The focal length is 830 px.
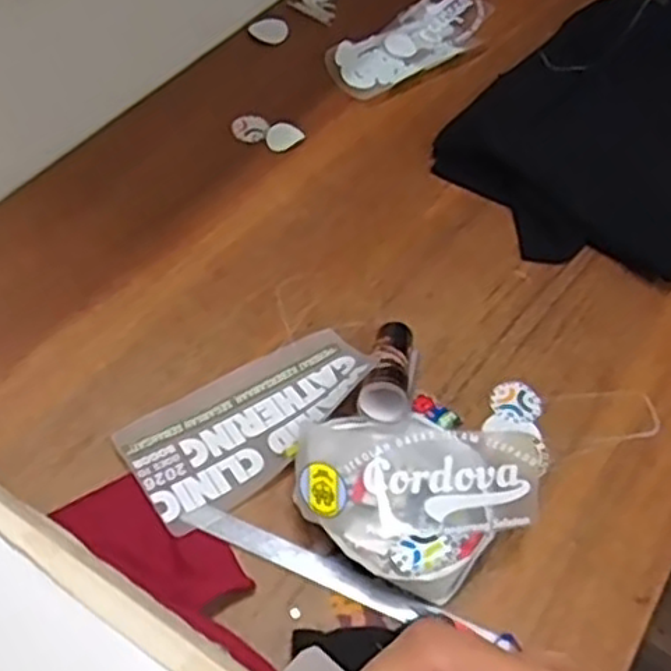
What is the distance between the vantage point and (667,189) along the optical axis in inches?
43.85

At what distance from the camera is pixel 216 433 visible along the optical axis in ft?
2.887

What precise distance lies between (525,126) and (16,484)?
2.733 feet

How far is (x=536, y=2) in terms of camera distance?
1.405 m

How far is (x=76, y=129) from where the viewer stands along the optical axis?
3.807 feet

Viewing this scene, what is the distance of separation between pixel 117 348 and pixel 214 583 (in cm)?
30.6

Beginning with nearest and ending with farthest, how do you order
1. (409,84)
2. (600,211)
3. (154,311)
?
(154,311)
(600,211)
(409,84)

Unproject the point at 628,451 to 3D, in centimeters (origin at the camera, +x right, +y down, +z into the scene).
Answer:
(31.7, 12.5, 89.7)

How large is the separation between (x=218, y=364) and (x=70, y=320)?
0.643ft

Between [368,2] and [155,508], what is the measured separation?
3.170 feet

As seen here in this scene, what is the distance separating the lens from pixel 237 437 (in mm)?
878

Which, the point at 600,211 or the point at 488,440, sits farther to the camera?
the point at 600,211

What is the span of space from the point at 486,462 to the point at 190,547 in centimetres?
30.2

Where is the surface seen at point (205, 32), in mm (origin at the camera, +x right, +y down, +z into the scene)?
(-212, -495, 1343)

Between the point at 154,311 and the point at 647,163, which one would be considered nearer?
the point at 154,311

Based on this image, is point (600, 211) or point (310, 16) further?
point (310, 16)

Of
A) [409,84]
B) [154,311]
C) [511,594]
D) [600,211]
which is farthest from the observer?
[409,84]

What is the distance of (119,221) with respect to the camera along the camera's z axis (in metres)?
1.080

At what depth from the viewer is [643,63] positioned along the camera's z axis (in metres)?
1.287

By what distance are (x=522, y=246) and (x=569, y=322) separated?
0.452ft

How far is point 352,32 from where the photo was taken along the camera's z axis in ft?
4.462

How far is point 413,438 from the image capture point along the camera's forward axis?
85.3cm

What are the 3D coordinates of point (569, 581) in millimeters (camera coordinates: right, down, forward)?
(227, 238, 802)
